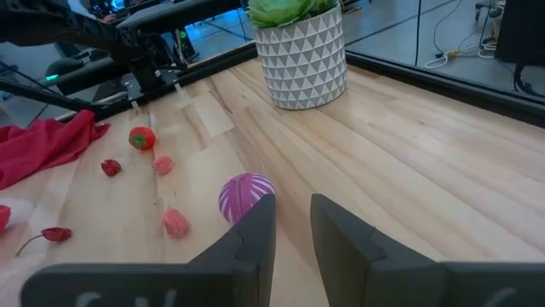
**Forward distance along the tool axis, fingertips to the purple ribbed ball near 245,195? Roughly is fine.**
5 inches.

**Should the jaws be shifted right to match up with the purple ribbed ball near 245,195? Write 1 for yes and 0 for no.**
0

